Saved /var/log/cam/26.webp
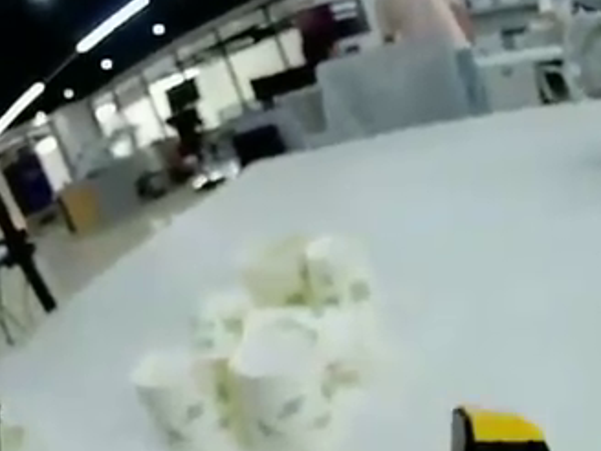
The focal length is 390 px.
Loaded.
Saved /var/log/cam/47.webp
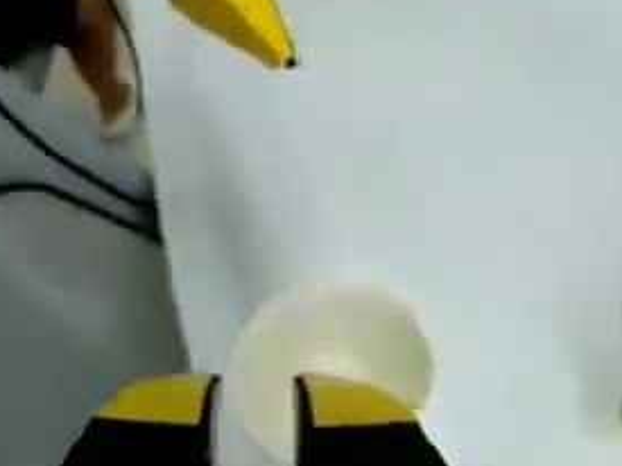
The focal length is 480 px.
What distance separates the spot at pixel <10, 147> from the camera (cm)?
about 22 centimetres
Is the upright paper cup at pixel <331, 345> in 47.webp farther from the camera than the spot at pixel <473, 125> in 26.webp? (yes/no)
no
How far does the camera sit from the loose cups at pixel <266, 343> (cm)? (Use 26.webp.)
about 23 centimetres
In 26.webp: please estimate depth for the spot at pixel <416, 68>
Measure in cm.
about 103 centimetres
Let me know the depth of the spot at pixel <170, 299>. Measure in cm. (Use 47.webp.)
about 31 centimetres
